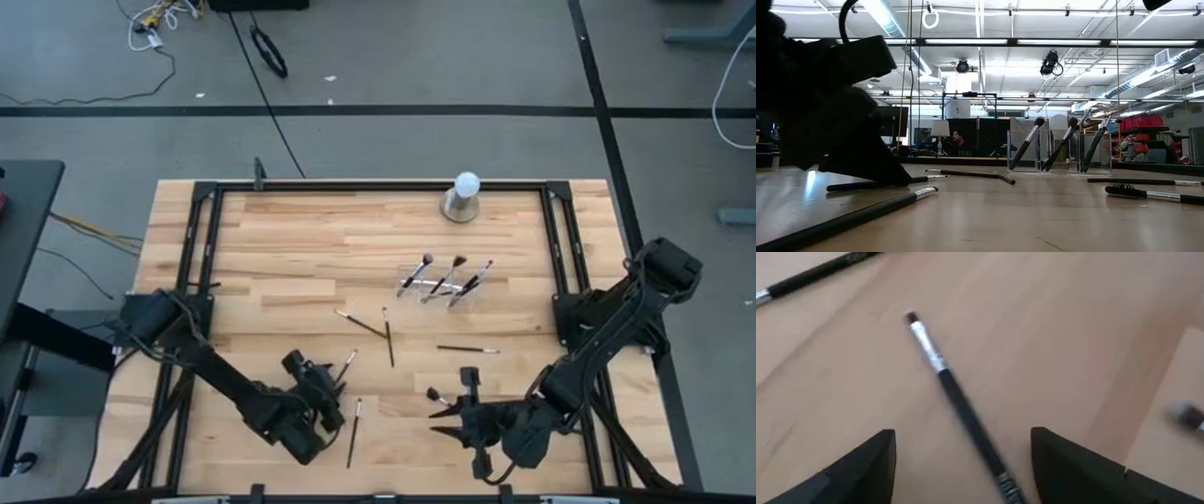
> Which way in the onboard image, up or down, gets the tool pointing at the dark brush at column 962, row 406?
Up.
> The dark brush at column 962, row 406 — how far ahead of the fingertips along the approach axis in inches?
0.3 inches.
